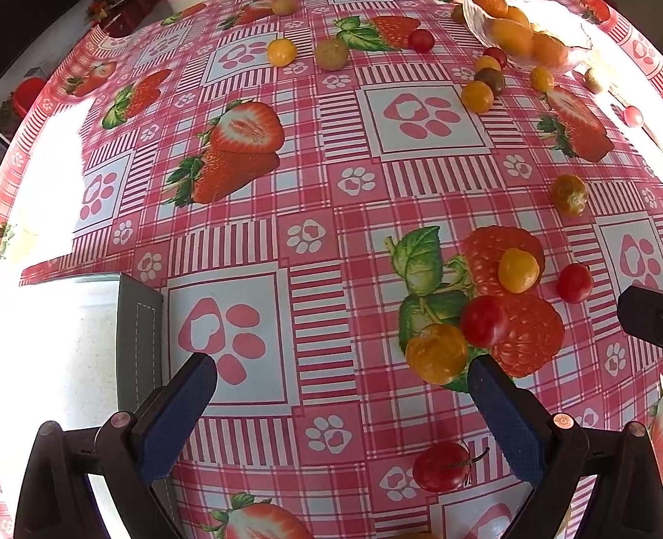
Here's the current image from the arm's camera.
Pixel (185, 375) is at a depth of nine centimetres.
The range from the camera to pixel (393, 473) is eleven centimetres.
Pixel (519, 233) appears at a camera distance of thirteen centimetres.
